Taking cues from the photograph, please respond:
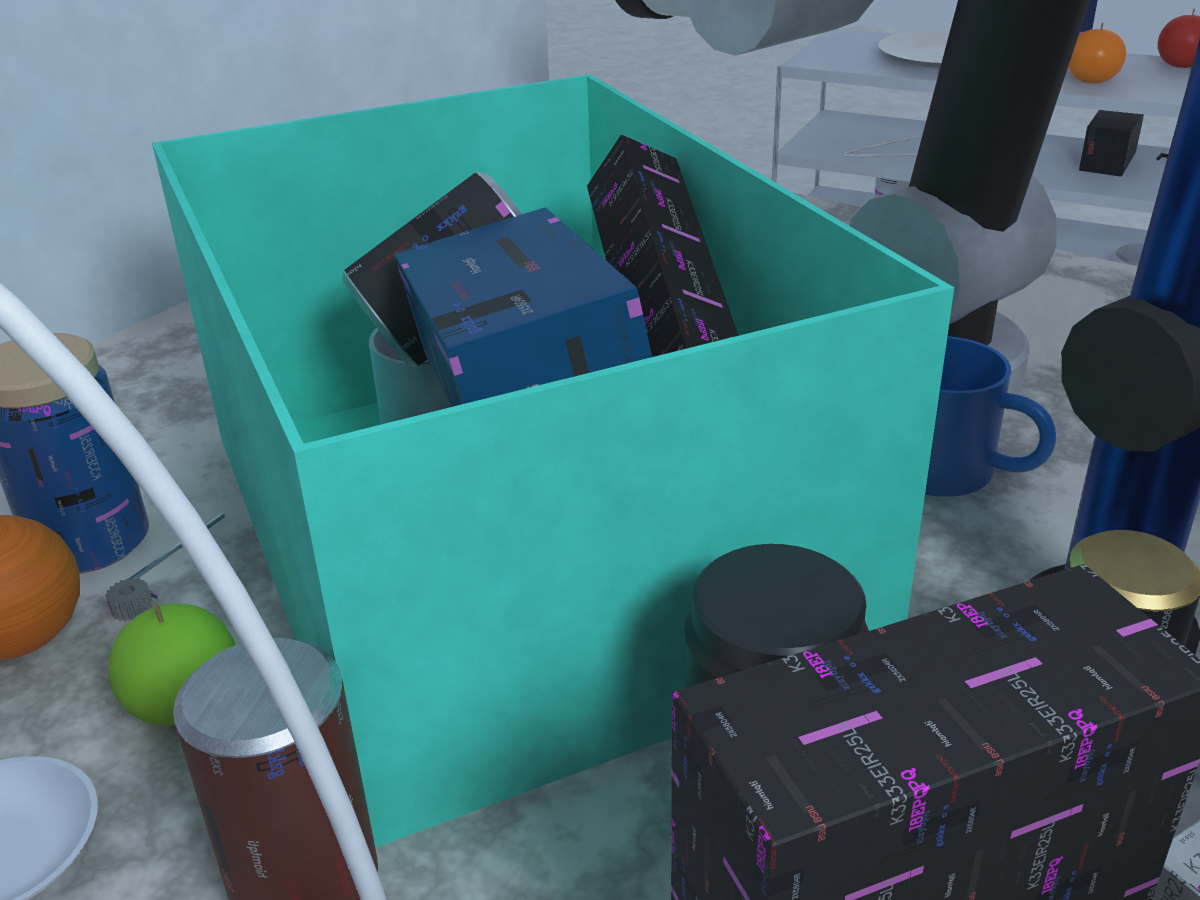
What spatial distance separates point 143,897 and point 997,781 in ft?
1.29

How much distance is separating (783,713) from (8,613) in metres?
0.47

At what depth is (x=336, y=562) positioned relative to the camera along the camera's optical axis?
0.48m

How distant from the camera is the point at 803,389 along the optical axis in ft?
1.76

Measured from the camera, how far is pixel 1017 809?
13.73 inches

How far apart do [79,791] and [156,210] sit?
58.7 cm

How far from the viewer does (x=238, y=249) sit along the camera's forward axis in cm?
80.4

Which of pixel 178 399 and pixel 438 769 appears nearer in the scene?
pixel 438 769

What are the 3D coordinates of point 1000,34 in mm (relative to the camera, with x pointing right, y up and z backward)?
(244, 253, -734)

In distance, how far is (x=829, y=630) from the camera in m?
0.46

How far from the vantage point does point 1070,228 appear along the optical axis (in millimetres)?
2065

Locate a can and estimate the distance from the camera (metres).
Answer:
[269,775], 0.463 metres

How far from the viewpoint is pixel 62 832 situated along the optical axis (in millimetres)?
570

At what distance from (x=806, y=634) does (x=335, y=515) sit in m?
0.19

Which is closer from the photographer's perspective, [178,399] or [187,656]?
[187,656]

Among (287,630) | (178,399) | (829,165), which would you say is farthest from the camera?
(829,165)

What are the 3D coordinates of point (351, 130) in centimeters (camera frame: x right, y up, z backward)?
(-16.4, 21.1, -79.7)

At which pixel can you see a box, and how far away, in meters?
(519, 307), 0.574 meters

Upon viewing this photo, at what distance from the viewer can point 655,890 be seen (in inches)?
21.22
